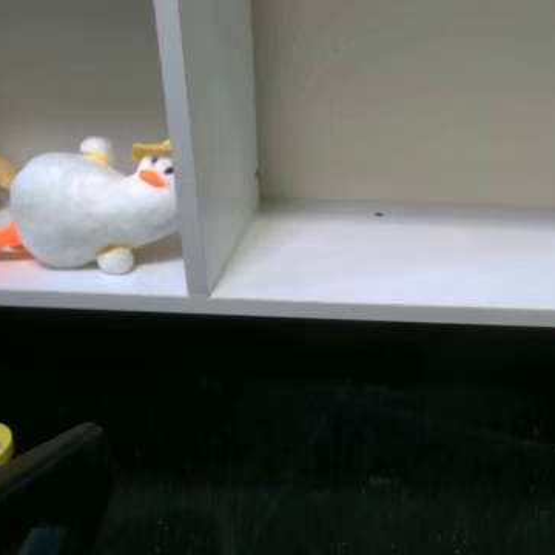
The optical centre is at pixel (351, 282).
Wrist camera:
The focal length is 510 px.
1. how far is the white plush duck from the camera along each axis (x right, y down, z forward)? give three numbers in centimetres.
[-16.5, -4.4, 32.2]
